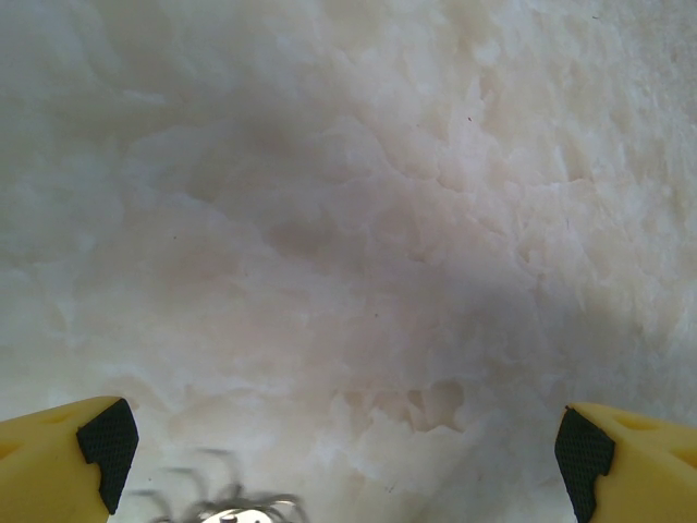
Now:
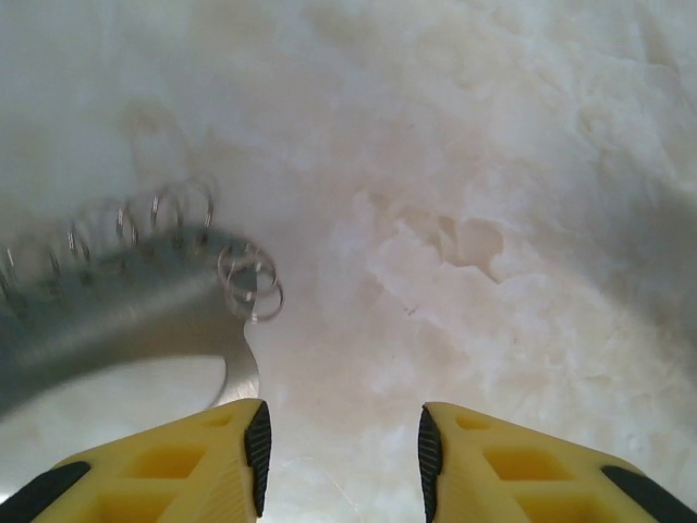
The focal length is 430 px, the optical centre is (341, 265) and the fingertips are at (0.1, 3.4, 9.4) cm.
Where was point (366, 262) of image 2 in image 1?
[348, 459]
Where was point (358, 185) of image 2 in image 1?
[333, 390]
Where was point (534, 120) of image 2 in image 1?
[480, 269]
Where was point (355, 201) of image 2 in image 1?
[332, 406]
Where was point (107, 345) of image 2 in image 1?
out of view
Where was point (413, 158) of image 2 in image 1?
[379, 346]
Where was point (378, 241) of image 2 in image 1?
[356, 436]
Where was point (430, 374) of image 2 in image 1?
out of view
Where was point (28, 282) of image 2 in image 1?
out of view
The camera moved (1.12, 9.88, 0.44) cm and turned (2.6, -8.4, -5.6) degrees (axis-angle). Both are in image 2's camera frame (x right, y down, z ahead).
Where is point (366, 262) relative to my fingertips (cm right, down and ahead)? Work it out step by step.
Match in image 1: (348, 459)
Lens distortion: small
Corrected for the turn = (348, 459) rotated by (-2.6, 8.4, 5.6) degrees = (392, 488)
Parallax in y = 488 − 262 = 226 px
Pixels from centre = 488 − 265 = 223 px
Depth = (focal length × move down − pixels from centre × move ahead) ÷ parallax = (430 × 9.88 − 223 × 0.44) ÷ 226 = (4248.4 − 98.12) ÷ 226 = 4150.28 ÷ 226 = 18.4 cm
Right of the camera = (x − centre x) × depth ÷ focal length = (366 − 341) × 18.4 ÷ 430 = 1.1 cm
Down from the camera = (y − centre y) × depth ÷ focal length = (262 − 265) × 18.4 ÷ 430 = -0.1 cm
Offset = (right, down, depth) − fingertips = (1.1, -0.1, 18.4) − (0.1, 3.4, 9.4) = (1.0, -3.5, 9.0) cm
If I closed now, would that point be between the fingertips? no
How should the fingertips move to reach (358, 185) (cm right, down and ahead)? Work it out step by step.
Match in image 1: (333, 390)
Lens distortion: small
Corrected for the turn = (333, 390) rotated by (-2.6, 8.4, 5.6) degrees = (383, 414)
Parallax in y = 414 − 185 = 229 px
Pixels from centre = 414 − 265 = 149 px
Depth = (focal length × move down − pixels from centre × move ahead) ÷ parallax = (430 × 9.88 − 149 × 0.44) ÷ 229 = (4248.4 − 65.56) ÷ 229 = 4182.84 ÷ 229 = 18.3 cm
Right of the camera = (x − centre x) × depth ÷ focal length = (358 − 341) × 18.3 ÷ 430 = 0.7 cm
Down from the camera = (y − centre y) × depth ÷ focal length = (185 − 265) × 18.3 ÷ 430 = -3.4 cm
Offset = (right, down, depth) − fingertips = (0.7, -3.4, 18.3) − (0.1, 3.4, 9.4) = (0.6, -6.8, 8.9) cm
If I closed now, would that point be between the fingertips? no
